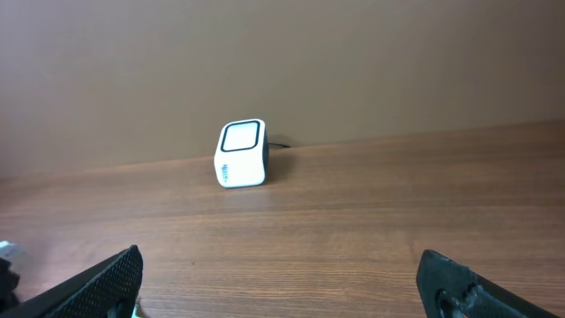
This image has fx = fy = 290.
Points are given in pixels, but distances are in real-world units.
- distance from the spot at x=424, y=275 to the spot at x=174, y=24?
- 60.9 cm
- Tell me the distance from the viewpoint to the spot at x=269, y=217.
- 42.3 cm
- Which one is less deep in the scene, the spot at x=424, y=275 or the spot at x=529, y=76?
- the spot at x=424, y=275
